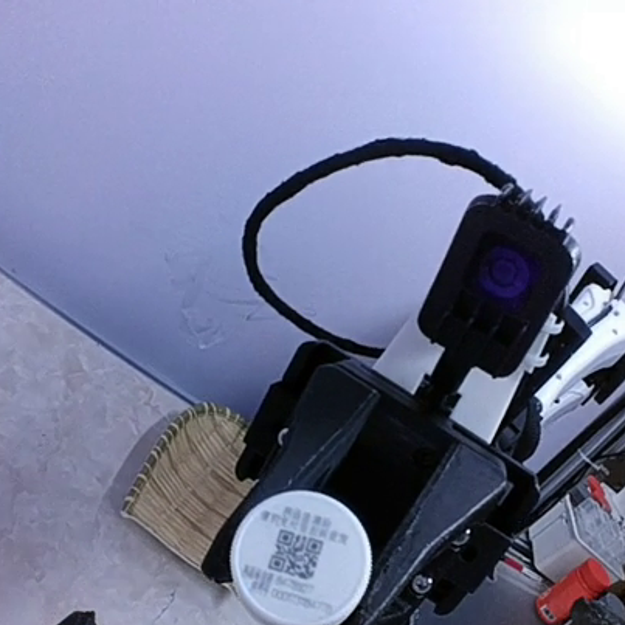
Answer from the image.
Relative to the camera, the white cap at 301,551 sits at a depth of 9 centimetres.
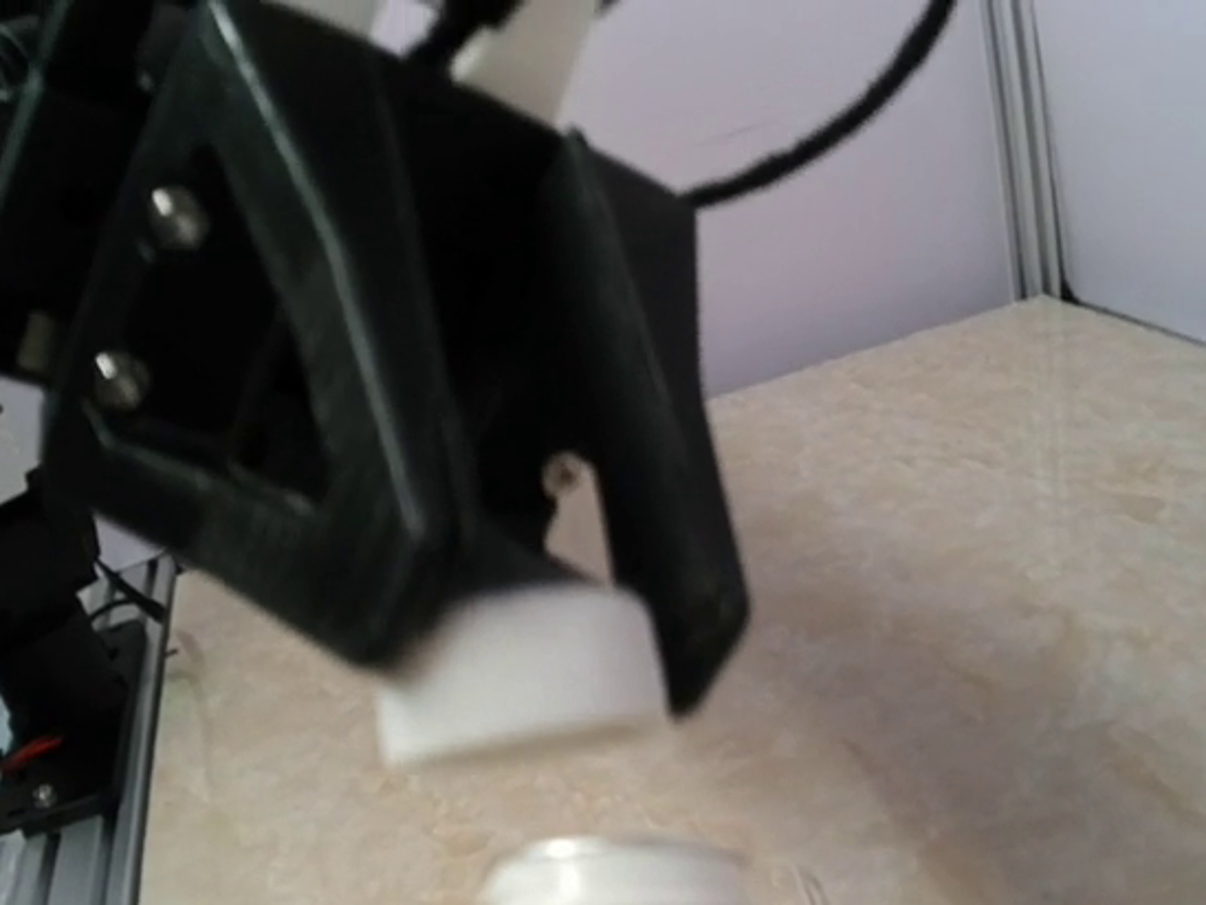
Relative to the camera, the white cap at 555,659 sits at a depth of 9 centimetres.
